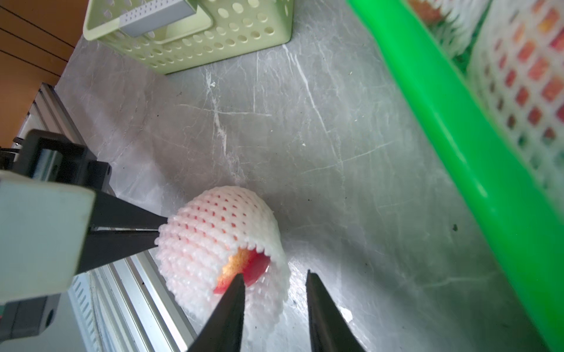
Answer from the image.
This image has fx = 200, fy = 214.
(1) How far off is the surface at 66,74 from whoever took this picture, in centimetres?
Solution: I'd estimate 40.7 centimetres.
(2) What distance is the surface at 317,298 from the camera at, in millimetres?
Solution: Somewhere near 76 millimetres.
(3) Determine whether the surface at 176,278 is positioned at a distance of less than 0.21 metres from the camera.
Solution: Yes.
